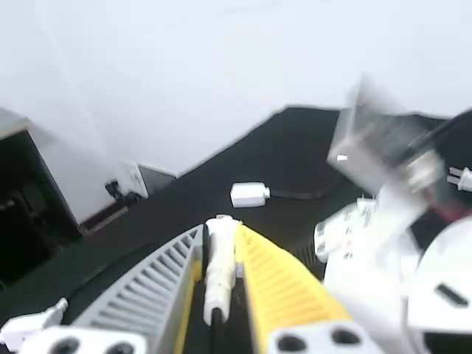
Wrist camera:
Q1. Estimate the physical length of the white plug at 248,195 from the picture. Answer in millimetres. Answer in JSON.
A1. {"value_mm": 56}

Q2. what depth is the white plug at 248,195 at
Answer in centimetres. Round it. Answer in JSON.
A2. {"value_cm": 48}

